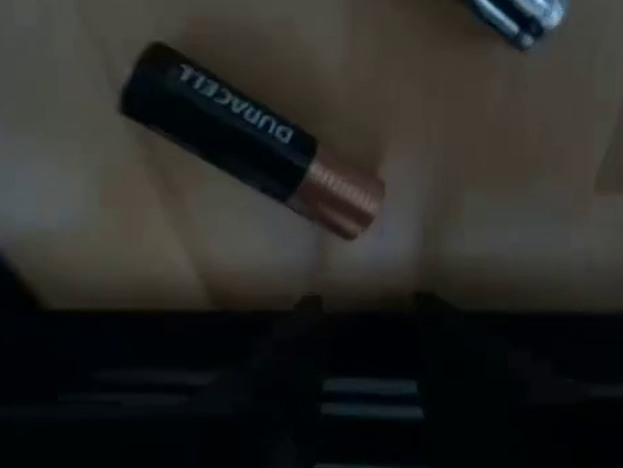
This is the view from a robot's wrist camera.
### Work out whether the spot at pixel (588, 215) or the spot at pixel (66, 393) is the more distant one.
spot at pixel (66, 393)

### From the camera, how far is the spot at pixel (444, 193)? Use centimeters. Round it.
9

### I'm checking: the spot at pixel (135, 313) further than 6 centimetres from the camera? Return a boolean.
true

### Looking at this photo, what's the depth of the spot at pixel (311, 287)? Use centimeters. Round it.
11

### In this image, which is closer: the spot at pixel (231, 106) or the spot at pixel (60, 309)?
spot at pixel (231, 106)

### I'd like to know the distance between the spot at pixel (231, 106) and the spot at pixel (60, 309). Use centimeters. Round it.
10

### Judging from the image, how far is the spot at pixel (444, 193) from the spot at pixel (135, 313)? Use centimeters. Round it.
9

### How far do you reckon the spot at pixel (588, 215) is from the spot at pixel (66, 393)? Use centimeters. Round it.
14

